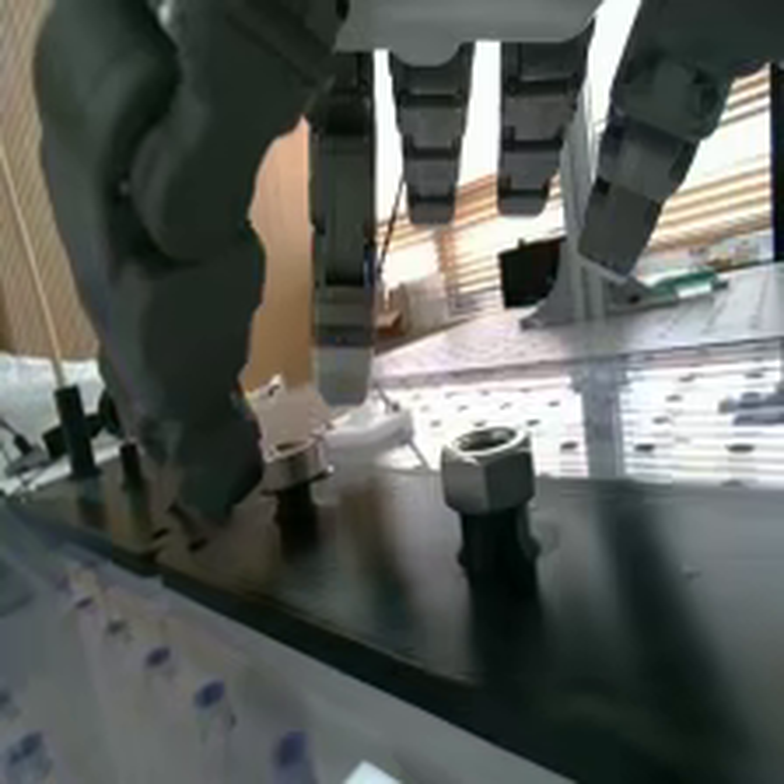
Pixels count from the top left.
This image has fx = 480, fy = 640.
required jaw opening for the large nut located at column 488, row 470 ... 1.7 cm
